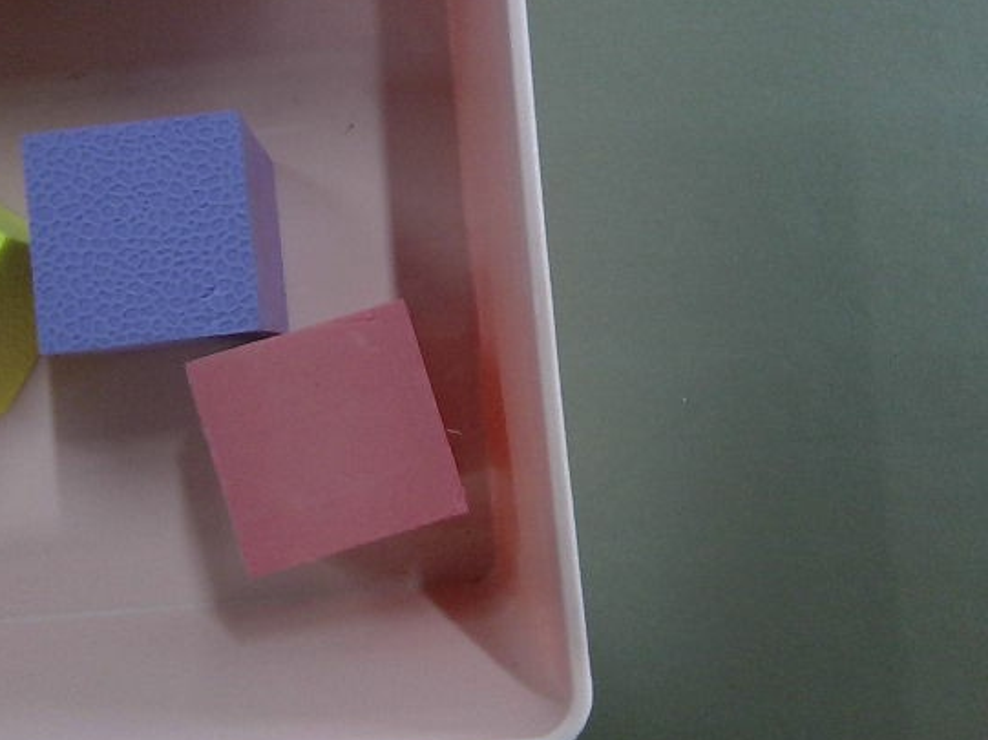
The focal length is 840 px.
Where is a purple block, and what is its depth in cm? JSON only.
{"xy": [154, 214], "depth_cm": 23.0}
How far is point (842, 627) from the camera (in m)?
0.285
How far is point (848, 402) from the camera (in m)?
0.287
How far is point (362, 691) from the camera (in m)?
0.220
